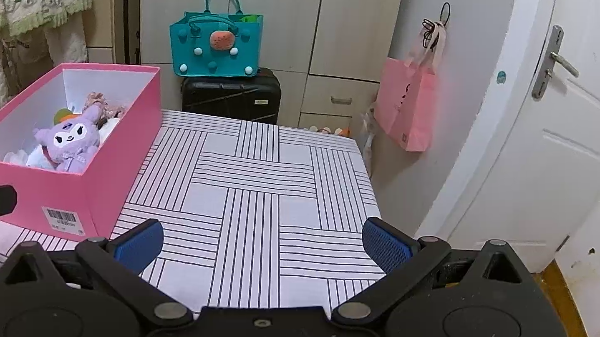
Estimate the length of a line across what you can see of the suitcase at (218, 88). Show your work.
Real size ≈ 34.0 cm
Edge pixels: (182, 83), (280, 97)
Size in the image = √((280 − 182)² + (97 − 83)²) = 99 px
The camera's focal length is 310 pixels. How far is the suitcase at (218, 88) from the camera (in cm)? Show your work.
Distance = focal length × real size / size in the image = 310 × 34.0 / 99 = 106.5 cm
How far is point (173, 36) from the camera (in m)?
0.93
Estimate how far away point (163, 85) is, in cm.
120.5
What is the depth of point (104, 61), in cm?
123.4
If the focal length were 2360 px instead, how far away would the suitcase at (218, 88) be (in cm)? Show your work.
Distance = focal length × real size / size in the image = 2360 × 34.0 / 99 = 810.5 cm
